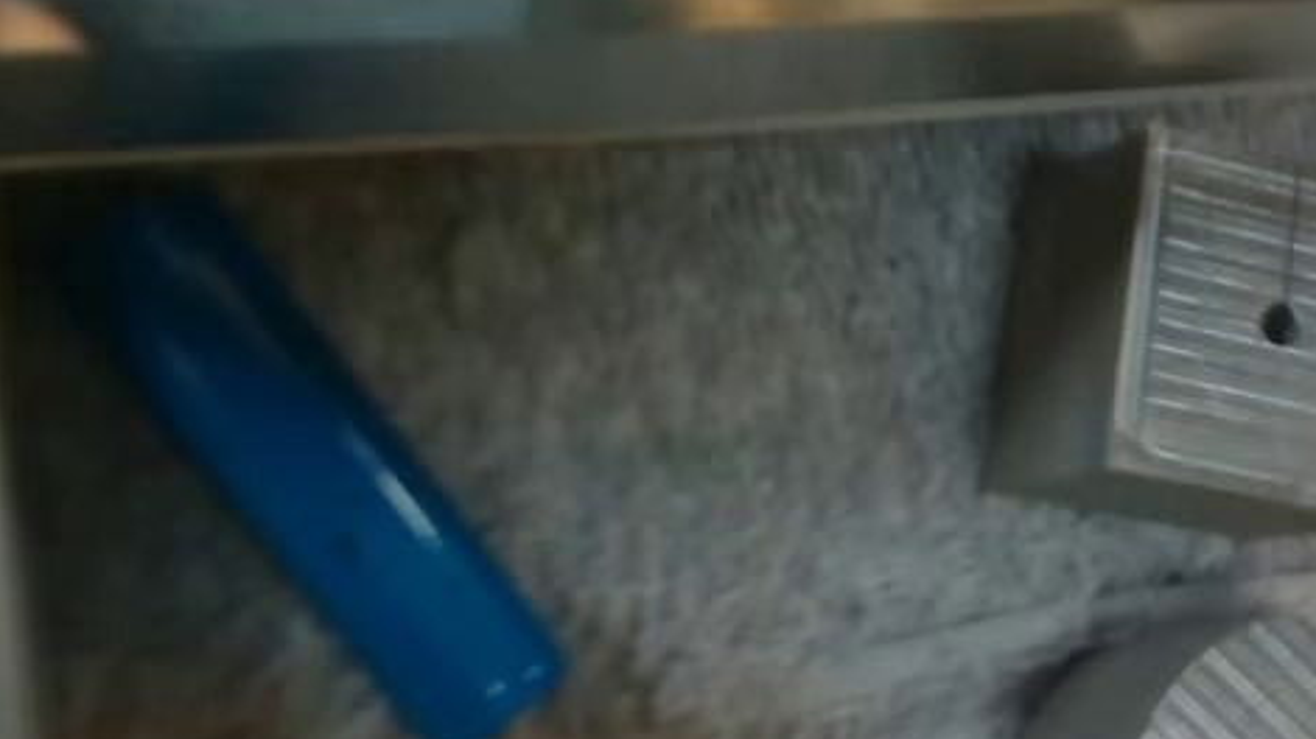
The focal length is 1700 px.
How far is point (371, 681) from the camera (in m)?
0.18
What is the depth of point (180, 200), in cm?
17.5
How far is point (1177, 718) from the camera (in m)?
0.18
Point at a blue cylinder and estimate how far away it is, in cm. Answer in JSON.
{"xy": [222, 351], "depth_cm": 17.2}
